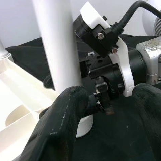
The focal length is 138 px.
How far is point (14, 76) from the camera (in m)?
0.338
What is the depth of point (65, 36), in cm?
15.7
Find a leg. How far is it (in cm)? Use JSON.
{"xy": [59, 44], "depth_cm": 15.9}
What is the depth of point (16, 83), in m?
0.312
